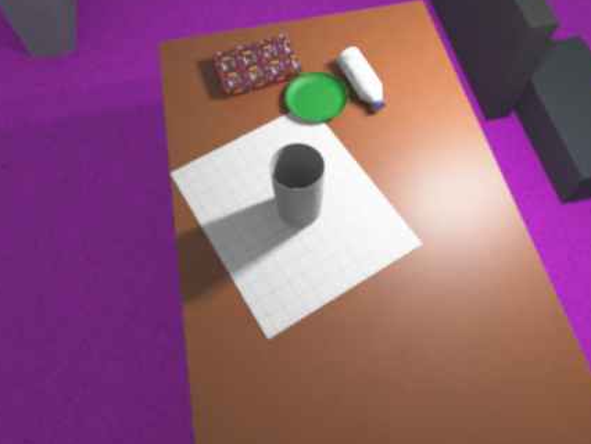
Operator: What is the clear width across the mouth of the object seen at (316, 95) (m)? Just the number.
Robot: 0.169
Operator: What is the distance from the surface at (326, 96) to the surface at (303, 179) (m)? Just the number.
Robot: 0.303
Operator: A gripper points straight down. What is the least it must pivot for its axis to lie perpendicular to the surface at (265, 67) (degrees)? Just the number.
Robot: 0
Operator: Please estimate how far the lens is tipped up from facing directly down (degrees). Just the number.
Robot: 26
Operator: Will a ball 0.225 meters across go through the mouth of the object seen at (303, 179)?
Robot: No
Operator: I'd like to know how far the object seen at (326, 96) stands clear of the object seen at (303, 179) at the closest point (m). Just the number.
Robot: 0.198
